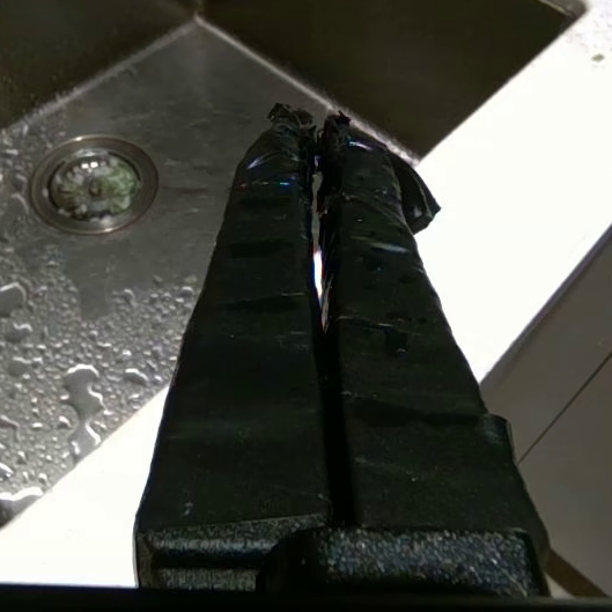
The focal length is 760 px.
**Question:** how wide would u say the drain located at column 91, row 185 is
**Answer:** I'd put it at 11.3 centimetres.

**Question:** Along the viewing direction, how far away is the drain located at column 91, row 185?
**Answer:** I'd estimate 67.9 centimetres.

